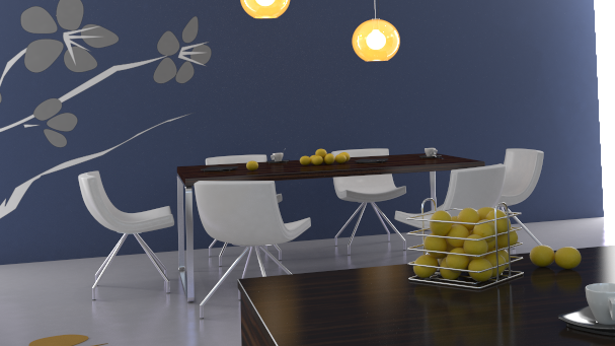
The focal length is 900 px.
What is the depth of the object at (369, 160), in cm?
656.5
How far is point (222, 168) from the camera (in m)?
6.274
